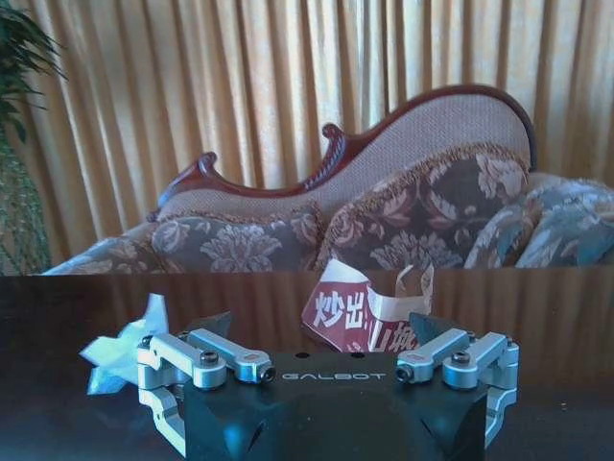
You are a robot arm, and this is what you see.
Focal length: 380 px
> Work out whether the surface at (21, 207) or the crumpled white paper seen at (123, 350) is the more distant one.
surface at (21, 207)
> Is the distance from the camera to the surface at (345, 165) smaller than the distance from the camera to the surface at (129, 101)? True or false?
True.
> Depth to the surface at (397, 138), please. (in metres) Just the number.
1.52
